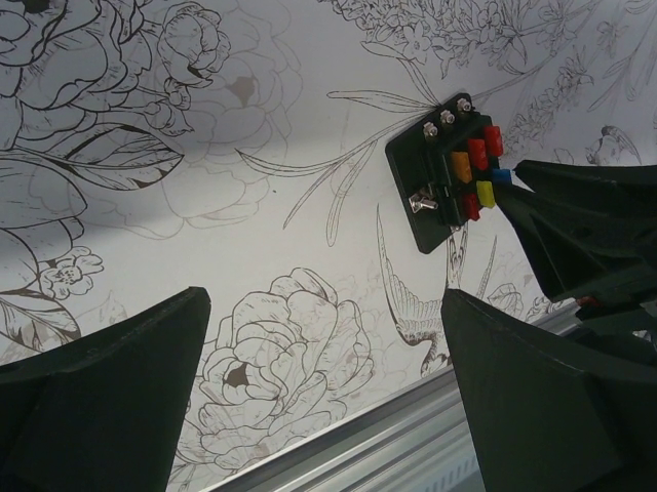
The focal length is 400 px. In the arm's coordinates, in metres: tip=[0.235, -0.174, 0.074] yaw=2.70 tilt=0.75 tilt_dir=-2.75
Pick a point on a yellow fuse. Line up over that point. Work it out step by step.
Yellow fuse: pixel (485, 187)
Going straight down, the gripper lands at: (243, 242)
Error right in the image ≈ 0.144 m
Error up in the image ≈ 0.018 m
Image right, in the arm's axes = (cos(yaw), sin(yaw)) = (cos(2.70), sin(2.70)) = (-0.904, 0.427)
Image up, in the arm's axes = (-sin(yaw), cos(yaw)) = (-0.427, -0.904)
Move = error right × image right + error up × image up = 0.144 × (-0.904, 0.427) + 0.018 × (-0.427, -0.904) = (-0.138, 0.045) m
New position = tip + move = (0.235, -0.174) + (-0.138, 0.045) = (0.097, -0.129) m
Length of the move = √((-0.138)² + 0.045²) = 0.145 m
Already lined up (within 0.02 m)? 0.145 ≥ 0.02, so no
